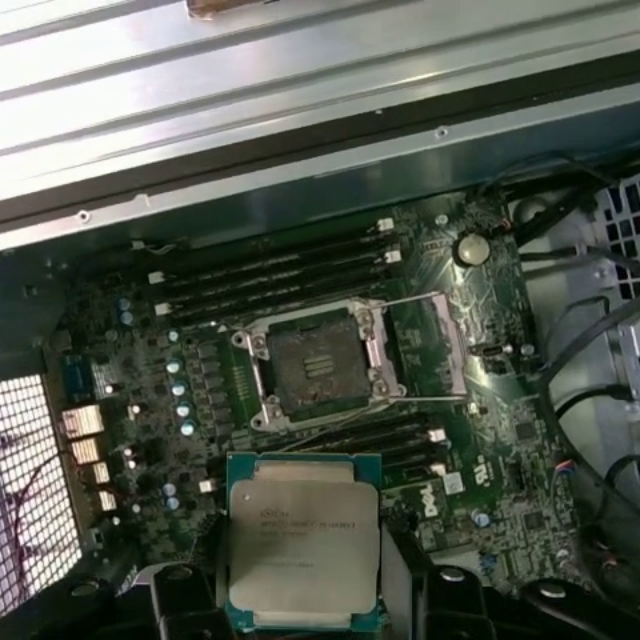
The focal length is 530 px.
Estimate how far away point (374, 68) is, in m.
0.368
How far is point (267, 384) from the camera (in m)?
0.346
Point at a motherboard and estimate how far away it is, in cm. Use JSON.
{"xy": [368, 332], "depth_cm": 34.1}
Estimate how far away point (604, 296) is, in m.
0.346
